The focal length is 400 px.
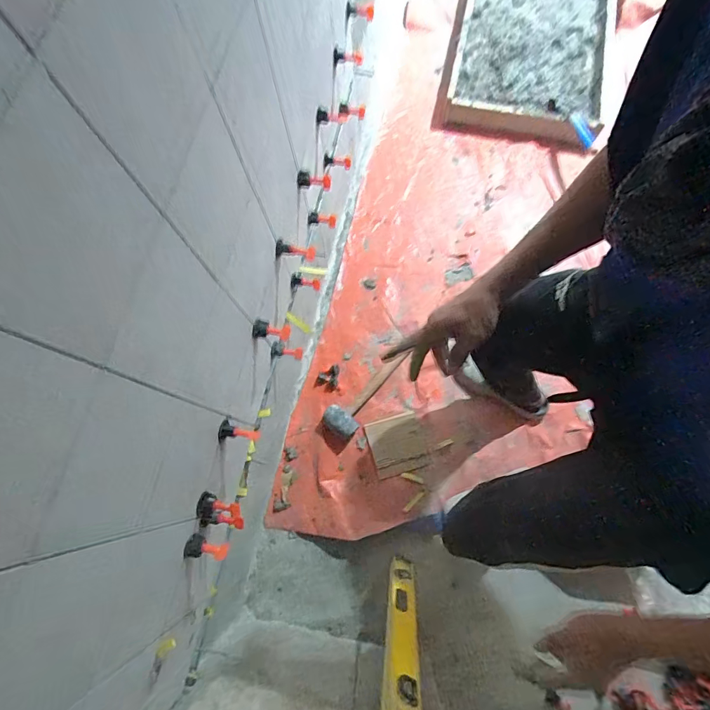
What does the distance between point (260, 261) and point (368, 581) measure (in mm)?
856

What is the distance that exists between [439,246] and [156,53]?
1.022 m

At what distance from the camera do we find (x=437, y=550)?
3.537ft

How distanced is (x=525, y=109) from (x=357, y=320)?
944 mm

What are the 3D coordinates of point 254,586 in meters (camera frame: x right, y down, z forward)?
(-0.253, 0.590, 1.035)

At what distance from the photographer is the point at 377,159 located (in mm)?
1399

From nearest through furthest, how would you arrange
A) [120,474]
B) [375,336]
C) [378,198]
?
[120,474]
[375,336]
[378,198]

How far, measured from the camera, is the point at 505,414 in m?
1.114

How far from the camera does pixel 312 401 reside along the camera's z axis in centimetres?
114.6

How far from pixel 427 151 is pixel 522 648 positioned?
1.534 meters

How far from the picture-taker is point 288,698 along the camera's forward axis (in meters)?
0.696

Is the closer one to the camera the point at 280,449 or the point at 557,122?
the point at 280,449

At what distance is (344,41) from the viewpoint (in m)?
0.925

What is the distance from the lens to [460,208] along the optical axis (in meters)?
1.341

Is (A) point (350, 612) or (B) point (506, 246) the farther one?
(B) point (506, 246)

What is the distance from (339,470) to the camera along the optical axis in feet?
3.593

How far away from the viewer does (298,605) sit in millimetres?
1016

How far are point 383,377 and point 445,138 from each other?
904mm

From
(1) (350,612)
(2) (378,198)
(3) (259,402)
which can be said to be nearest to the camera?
(3) (259,402)

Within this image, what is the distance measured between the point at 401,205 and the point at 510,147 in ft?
1.454

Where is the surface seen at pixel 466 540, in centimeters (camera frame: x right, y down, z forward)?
(18.8, 30.9, 66.5)

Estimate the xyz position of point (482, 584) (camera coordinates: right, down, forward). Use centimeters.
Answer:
(34.4, 61.2, 106.2)

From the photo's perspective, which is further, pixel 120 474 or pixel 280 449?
pixel 280 449
